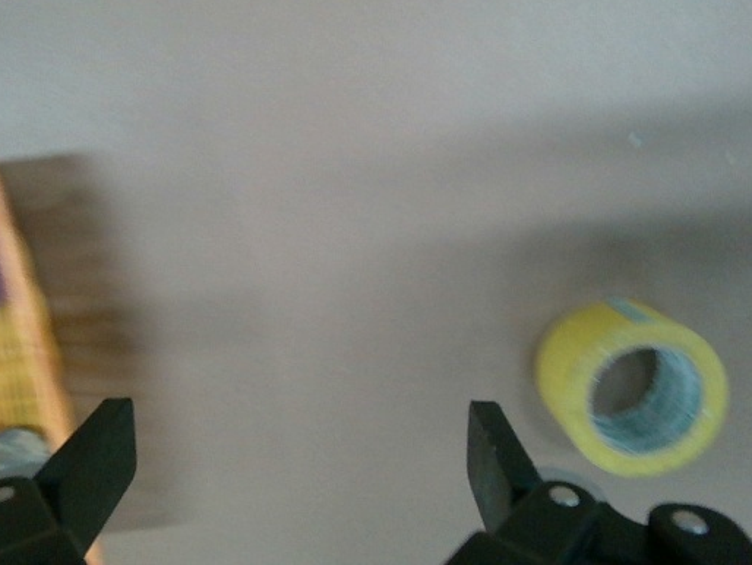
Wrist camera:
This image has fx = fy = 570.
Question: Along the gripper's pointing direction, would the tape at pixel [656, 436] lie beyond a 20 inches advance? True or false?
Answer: False

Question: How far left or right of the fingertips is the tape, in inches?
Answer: right: 8.9

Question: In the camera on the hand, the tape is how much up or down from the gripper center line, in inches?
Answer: down: 4.1

